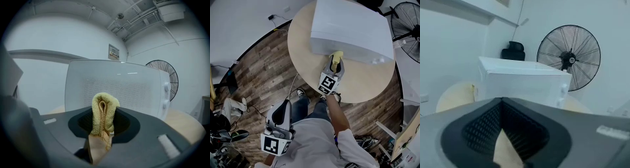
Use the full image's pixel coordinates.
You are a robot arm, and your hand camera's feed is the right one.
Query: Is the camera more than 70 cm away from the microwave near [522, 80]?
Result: No
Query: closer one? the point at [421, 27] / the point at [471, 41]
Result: point at [421, 27]
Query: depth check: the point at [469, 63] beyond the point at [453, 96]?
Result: Yes
